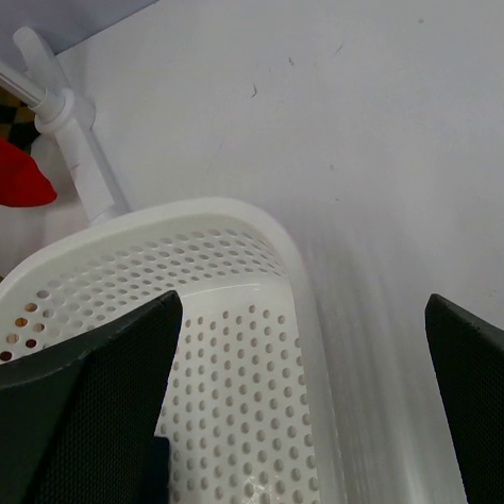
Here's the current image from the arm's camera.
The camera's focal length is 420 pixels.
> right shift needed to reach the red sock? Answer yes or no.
No
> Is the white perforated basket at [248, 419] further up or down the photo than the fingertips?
Down
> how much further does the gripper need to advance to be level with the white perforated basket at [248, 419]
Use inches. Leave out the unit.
0.3
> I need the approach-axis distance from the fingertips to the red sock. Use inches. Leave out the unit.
7.5
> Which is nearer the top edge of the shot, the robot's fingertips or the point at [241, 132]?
The point at [241, 132]
